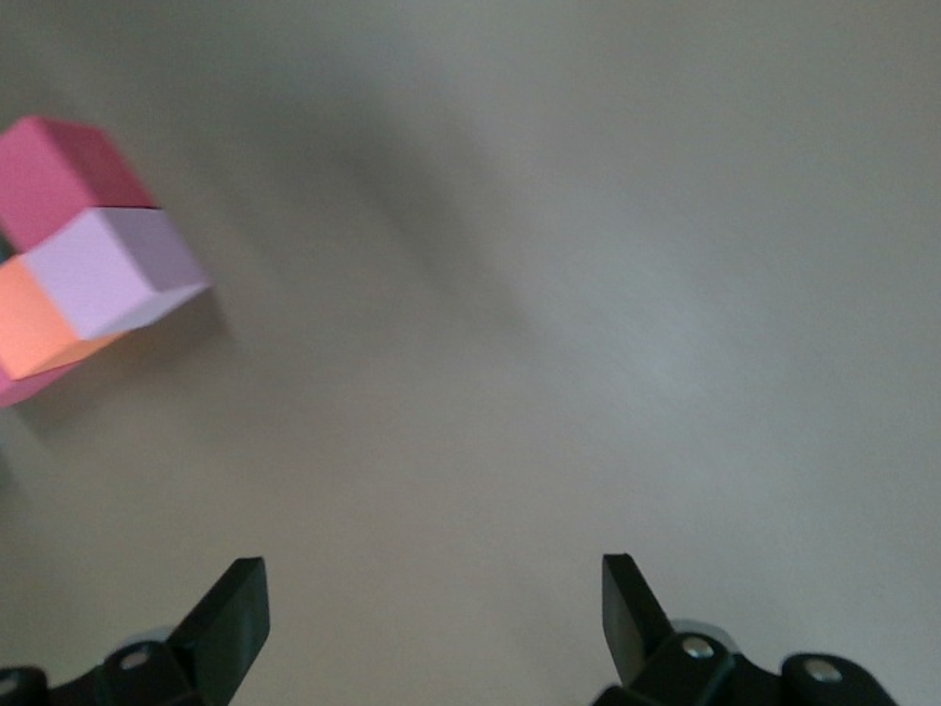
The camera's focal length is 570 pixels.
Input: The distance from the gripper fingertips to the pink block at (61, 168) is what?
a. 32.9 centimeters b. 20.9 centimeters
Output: a
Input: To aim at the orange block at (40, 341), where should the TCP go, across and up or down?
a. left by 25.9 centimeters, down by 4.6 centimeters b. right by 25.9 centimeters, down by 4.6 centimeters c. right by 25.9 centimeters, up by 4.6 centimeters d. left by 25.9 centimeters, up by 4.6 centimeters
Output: d
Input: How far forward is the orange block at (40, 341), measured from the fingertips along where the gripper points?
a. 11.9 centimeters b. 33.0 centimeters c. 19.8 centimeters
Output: c
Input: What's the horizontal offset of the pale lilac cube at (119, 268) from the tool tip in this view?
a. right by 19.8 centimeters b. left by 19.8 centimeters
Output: b
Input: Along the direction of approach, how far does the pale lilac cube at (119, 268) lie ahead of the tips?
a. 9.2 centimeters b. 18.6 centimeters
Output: b
